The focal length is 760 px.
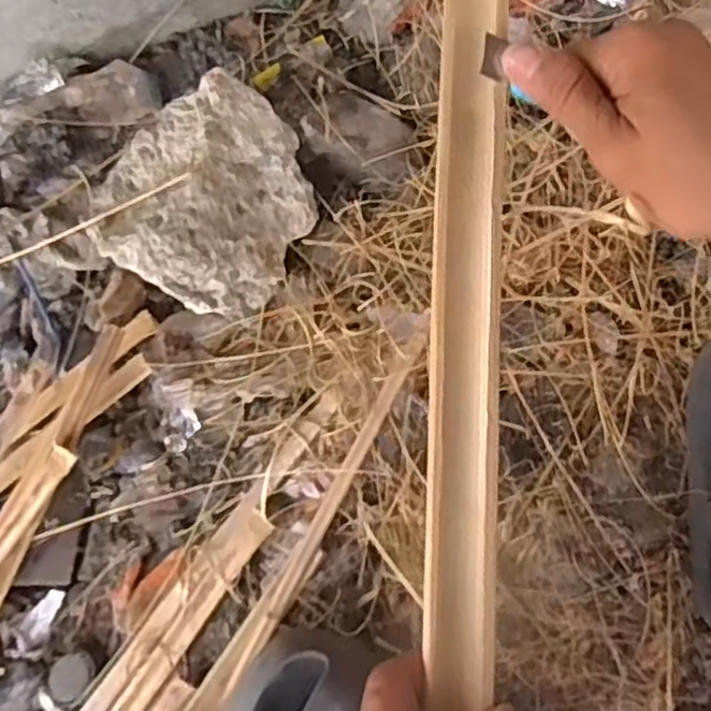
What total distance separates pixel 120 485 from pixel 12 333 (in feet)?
0.685

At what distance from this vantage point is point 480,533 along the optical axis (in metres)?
0.311

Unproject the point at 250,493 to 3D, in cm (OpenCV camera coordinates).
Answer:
(-9.0, 12.3, 79.7)

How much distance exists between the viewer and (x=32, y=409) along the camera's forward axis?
32.72 inches

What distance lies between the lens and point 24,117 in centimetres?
86.5

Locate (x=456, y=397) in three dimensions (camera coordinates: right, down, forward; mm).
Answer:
(44, 14, 310)

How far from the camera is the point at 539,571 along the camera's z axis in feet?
2.341

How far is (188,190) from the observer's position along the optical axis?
77.5 centimetres

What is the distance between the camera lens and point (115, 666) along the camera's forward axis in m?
0.797

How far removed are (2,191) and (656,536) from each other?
2.458 feet

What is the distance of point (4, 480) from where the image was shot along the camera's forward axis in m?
0.853

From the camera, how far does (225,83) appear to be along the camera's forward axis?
0.778 meters

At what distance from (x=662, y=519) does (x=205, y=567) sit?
0.429 metres

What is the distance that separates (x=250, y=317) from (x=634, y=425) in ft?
1.310

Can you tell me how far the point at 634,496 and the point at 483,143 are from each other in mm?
503

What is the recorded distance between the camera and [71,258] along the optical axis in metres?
0.858

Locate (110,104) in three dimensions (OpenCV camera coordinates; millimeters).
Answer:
(-268, -292, 883)
